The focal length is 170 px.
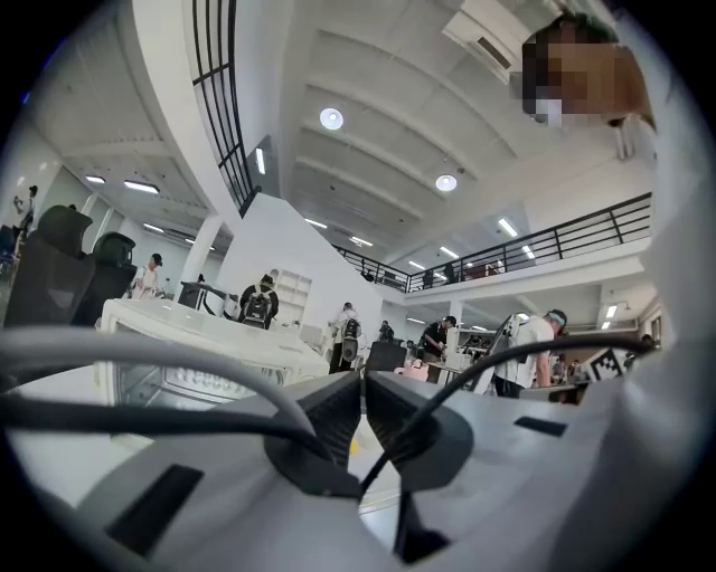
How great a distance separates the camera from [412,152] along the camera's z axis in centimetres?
367.0

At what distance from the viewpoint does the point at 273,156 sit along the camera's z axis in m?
3.57

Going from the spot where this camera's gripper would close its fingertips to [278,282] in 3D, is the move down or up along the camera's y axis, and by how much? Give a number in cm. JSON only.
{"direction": "up", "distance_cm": 15.4}

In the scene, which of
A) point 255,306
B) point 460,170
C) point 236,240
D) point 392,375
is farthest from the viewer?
point 460,170

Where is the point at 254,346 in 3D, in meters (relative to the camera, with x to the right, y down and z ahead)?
(-0.189, 0.108, 0.265)

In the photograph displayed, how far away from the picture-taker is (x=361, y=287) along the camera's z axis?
4196 millimetres

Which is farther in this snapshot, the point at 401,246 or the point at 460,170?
the point at 401,246

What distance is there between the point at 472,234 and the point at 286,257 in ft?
17.60

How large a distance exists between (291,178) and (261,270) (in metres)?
3.67

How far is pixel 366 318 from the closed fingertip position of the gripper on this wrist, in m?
4.03

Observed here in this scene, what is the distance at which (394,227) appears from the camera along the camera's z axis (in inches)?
246.85

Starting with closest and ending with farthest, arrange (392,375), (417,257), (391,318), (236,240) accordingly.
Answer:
(392,375)
(236,240)
(391,318)
(417,257)

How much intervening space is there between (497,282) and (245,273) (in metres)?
5.18

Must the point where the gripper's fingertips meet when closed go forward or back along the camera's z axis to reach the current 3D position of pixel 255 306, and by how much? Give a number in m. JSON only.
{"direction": "forward", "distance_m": 2.045}

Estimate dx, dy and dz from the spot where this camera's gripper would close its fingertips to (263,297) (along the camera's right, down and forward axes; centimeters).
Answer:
(-141.9, 10.8, 216.3)

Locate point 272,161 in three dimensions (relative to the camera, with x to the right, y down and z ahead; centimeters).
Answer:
(-239.8, -346.1, 369.3)

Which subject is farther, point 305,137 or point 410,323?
point 410,323

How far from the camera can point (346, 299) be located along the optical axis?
3.94m

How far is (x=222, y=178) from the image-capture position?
81.11 inches

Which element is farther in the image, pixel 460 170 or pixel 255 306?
pixel 460 170

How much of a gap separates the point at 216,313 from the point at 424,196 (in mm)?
6044

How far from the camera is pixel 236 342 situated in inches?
9.87

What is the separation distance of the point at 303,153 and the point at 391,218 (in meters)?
3.65

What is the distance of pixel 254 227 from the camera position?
3345 mm

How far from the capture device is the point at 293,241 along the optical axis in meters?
3.65

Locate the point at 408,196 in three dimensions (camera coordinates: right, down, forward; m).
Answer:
(1.599, -2.960, 4.972)

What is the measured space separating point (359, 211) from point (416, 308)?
4.04m
